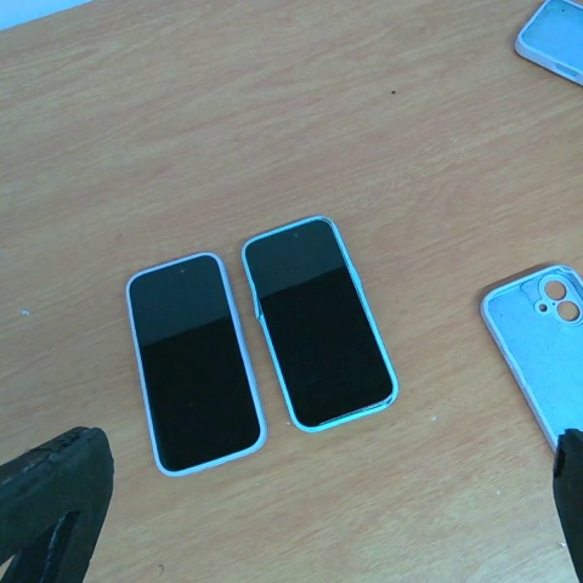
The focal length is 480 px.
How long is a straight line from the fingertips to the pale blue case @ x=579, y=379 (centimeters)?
Around 29cm to the pale blue case @ x=579, y=379.

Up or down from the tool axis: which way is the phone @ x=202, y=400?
Go down.

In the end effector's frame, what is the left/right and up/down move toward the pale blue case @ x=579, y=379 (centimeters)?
The gripper should go 17cm right and 13cm down.

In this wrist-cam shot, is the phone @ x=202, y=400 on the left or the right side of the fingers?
My answer: left.

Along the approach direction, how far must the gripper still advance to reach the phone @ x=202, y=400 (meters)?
Still 0.19m.

